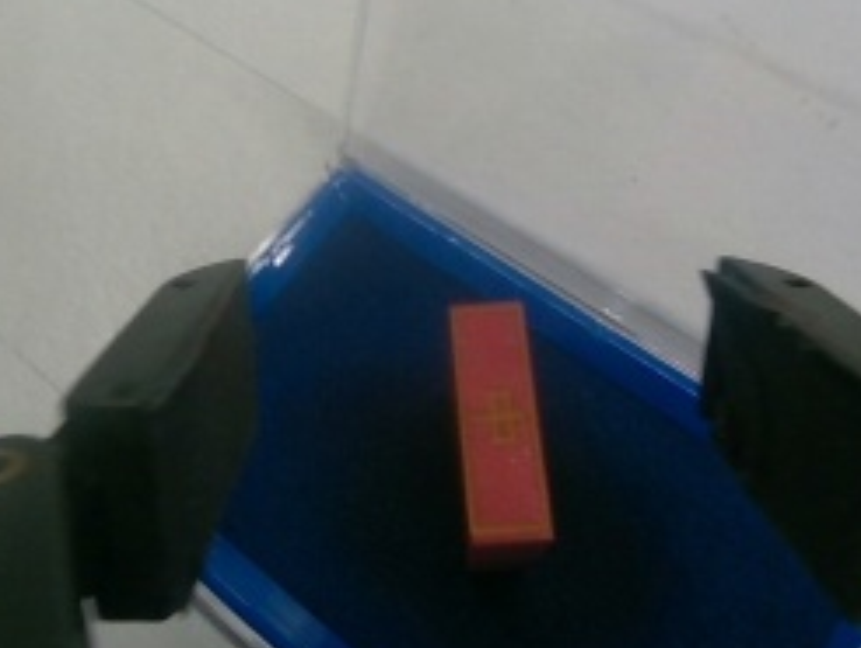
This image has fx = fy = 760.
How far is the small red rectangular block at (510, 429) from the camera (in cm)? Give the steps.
Physical size ≈ 1.2 cm
Edge pixels: (456, 437), (540, 426)
Size in the image = √((540 - 456)² + (437 - 426)²) = 85 px
Depth = focal length × physical size / size in the image = 760 × 1.2 / 85 = 10.7 cm
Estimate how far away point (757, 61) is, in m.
0.194
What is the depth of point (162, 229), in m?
0.184
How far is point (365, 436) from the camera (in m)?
0.143
